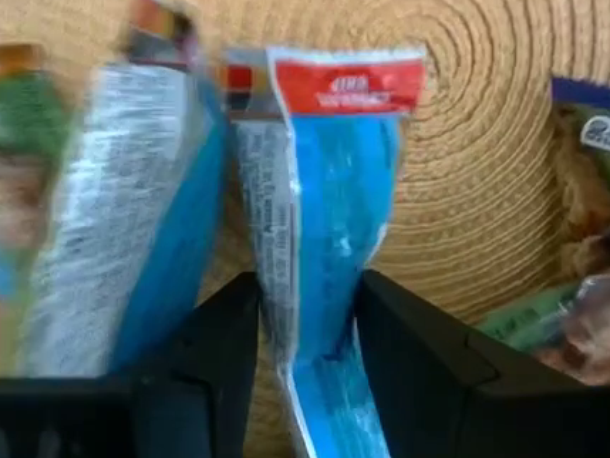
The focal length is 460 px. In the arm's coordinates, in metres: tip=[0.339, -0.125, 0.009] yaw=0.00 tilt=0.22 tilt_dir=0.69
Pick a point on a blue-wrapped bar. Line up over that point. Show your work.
Blue-wrapped bar: pixel (317, 224)
Spot straight below the gripper: (312, 293)
Gap right in the image ≈ -0.003 m
Gap up in the image ≈ 0.020 m
Image right, in the arm's axes = (cos(yaw), sin(yaw)) = (cos(0.00), sin(0.00)) = (1.000, 0.000)
Image up, in the arm's axes = (-sin(yaw), cos(yaw)) = (0.000, 1.000)
Move = gap right * image right + gap up * image up = -0.003 * (1.000, 0.000) + 0.020 * (0.000, 1.000) = (-0.003, 0.020) m
Target = tip + move = (0.339, -0.125) + (-0.003, 0.020) = (0.336, -0.105) m
Length of the move = sqrt((-0.003)^2 + 0.020^2) = 0.02022 m
Lined up already (within 0.02 m)? 0.02022 >= 0.02, so no
